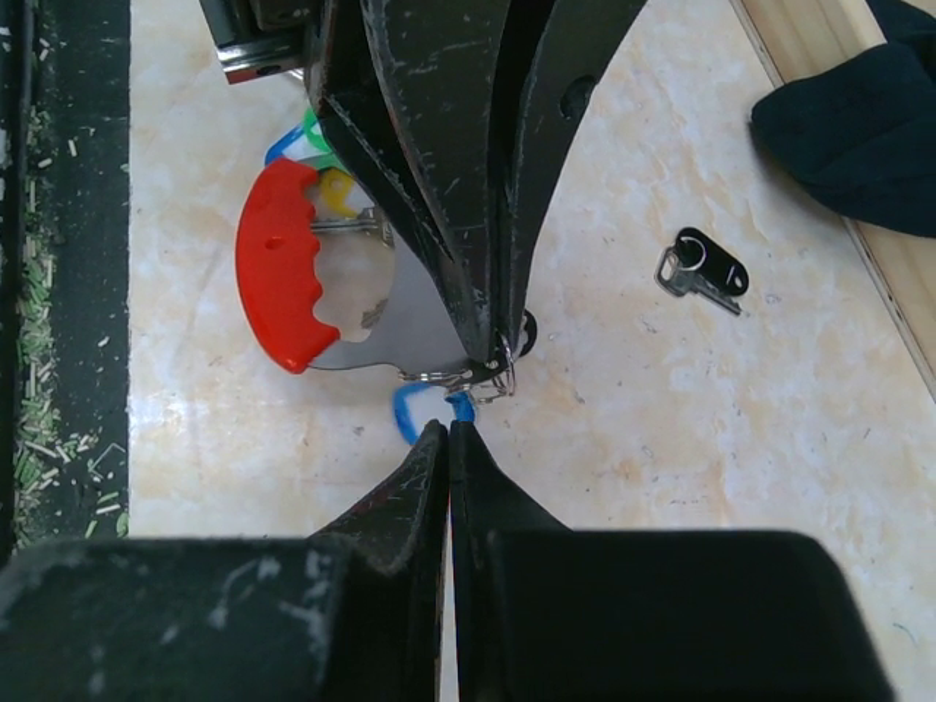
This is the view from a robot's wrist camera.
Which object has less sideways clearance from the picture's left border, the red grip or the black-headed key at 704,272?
The red grip.
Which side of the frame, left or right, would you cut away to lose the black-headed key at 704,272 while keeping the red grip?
Right.
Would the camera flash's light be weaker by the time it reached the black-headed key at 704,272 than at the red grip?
Yes.
